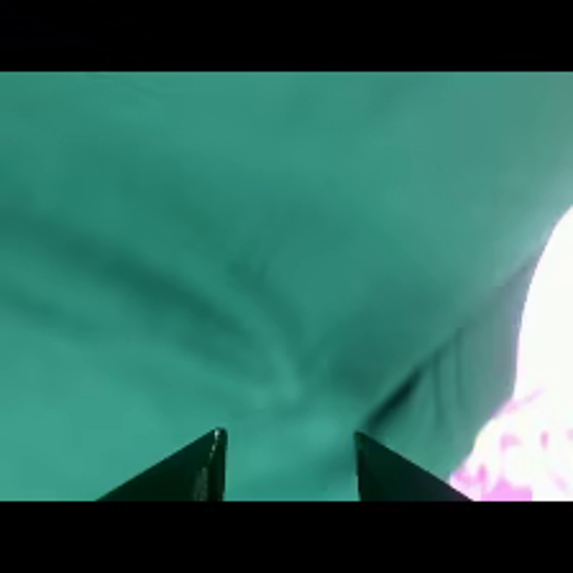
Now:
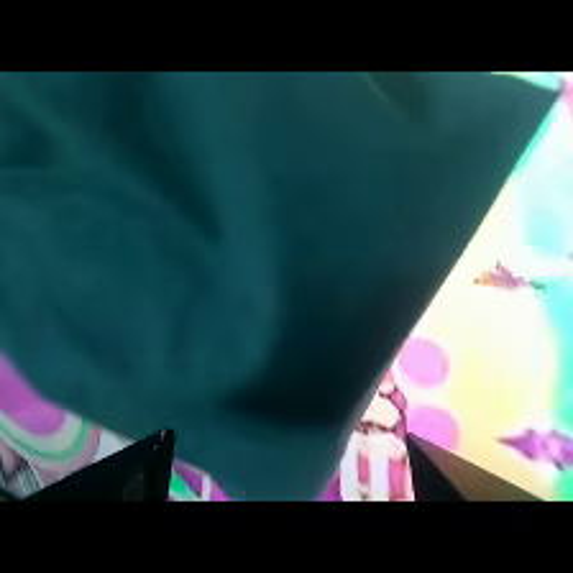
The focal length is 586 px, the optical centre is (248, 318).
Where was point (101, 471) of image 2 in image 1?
on the gripper
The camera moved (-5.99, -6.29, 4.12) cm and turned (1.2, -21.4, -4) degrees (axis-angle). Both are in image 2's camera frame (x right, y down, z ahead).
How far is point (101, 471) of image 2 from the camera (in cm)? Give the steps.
In image 1: it moves with the camera, so can't triangulate
Estimated depth ~ 15.1 cm
